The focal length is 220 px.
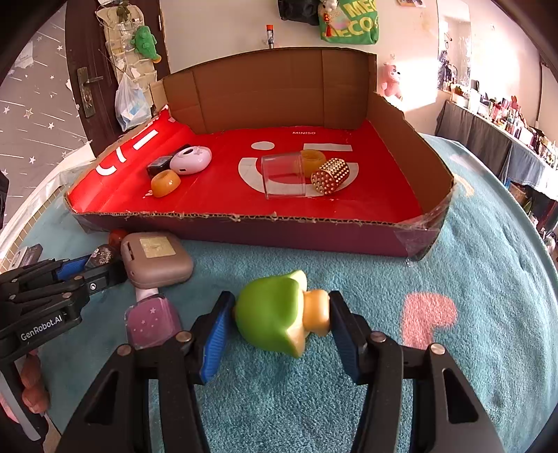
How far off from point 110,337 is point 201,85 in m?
0.38

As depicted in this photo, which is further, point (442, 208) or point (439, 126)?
point (439, 126)

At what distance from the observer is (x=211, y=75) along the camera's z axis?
25.8 cm

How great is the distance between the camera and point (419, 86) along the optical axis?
861 mm

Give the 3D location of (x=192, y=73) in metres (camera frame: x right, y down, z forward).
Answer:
(-0.148, -0.286, 0.255)

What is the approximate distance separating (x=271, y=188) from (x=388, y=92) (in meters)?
1.29

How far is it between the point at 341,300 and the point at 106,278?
166mm

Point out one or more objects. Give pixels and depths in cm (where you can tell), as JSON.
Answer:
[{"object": "green toy", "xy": [269, 314], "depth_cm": 9.1}, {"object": "clear cup", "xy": [284, 176]}, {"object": "gold beaded cylinder", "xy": [330, 176], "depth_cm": 17.2}]

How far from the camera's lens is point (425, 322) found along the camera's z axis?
0.10 metres

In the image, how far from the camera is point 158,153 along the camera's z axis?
0.898 feet

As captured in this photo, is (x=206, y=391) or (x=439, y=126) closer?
(x=206, y=391)

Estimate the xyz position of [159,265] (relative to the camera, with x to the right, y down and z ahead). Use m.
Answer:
(-0.077, 0.015, 0.121)

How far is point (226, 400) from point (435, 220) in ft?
0.49

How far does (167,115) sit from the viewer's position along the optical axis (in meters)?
0.30

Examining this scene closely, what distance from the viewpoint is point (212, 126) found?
332 mm

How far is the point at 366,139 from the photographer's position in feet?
0.82

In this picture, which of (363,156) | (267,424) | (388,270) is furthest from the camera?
(363,156)

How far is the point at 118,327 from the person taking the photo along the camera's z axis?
0.12 m
